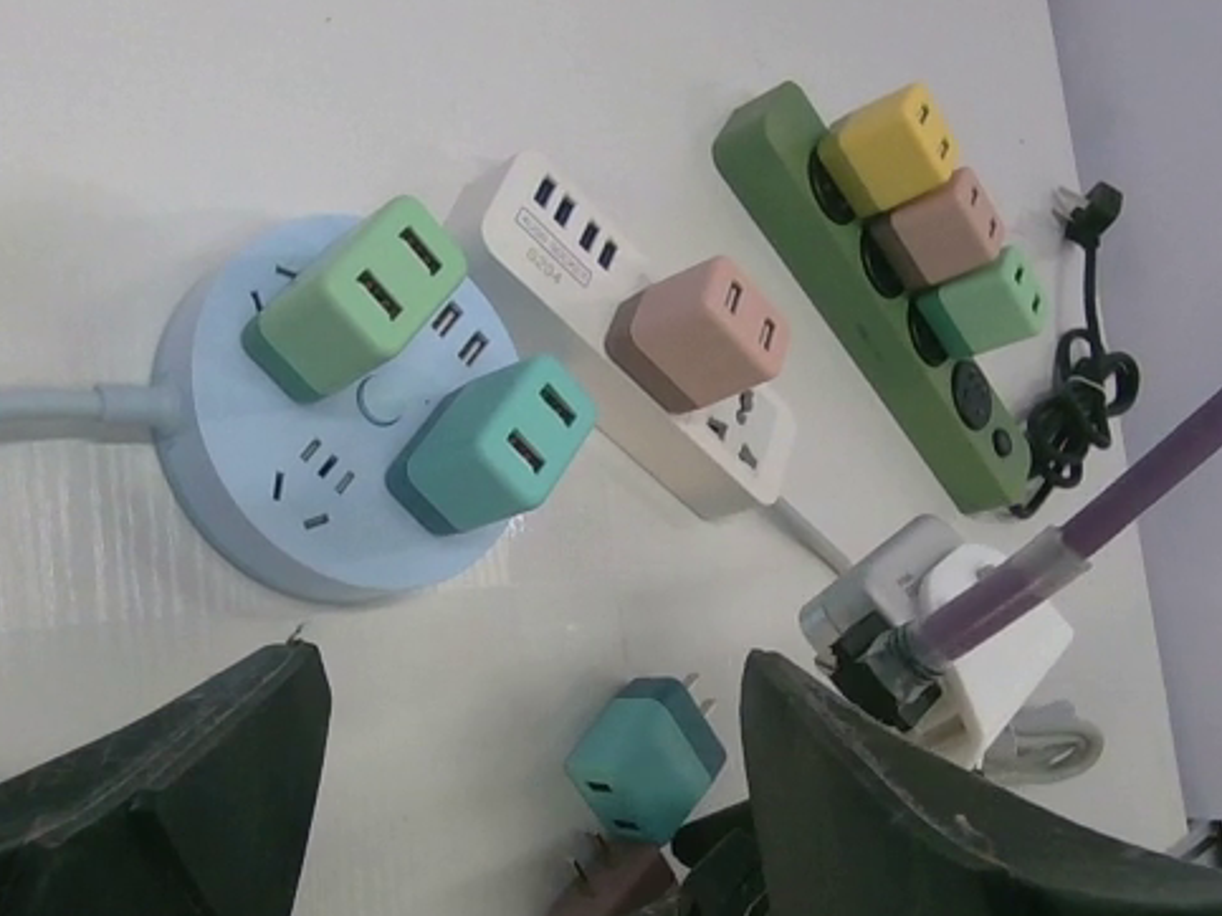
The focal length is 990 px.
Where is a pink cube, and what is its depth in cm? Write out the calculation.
Location: (697, 340)
Edges: (629, 372), (767, 303)
Size in pixels = √((767 - 629)² + (372 - 303)²) = 154 px
Physical size ≈ 5.0 cm
Depth = focal length × physical size / size in pixels = 990 × 5.0 / 154 = 32.1 cm
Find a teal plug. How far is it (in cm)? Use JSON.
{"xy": [489, 454], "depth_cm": 24.1}
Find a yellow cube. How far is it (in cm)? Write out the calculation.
Location: (889, 153)
Edges: (866, 105), (912, 198)
Size in pixels = √((912 - 866)² + (198 - 105)²) = 104 px
Physical size ≈ 4.3 cm
Depth = focal length × physical size / size in pixels = 990 × 4.3 / 104 = 40.9 cm
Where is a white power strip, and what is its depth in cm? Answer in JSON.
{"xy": [552, 264], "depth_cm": 32.2}
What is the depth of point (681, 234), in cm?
41.4
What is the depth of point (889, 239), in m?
0.446
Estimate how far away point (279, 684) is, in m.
0.125
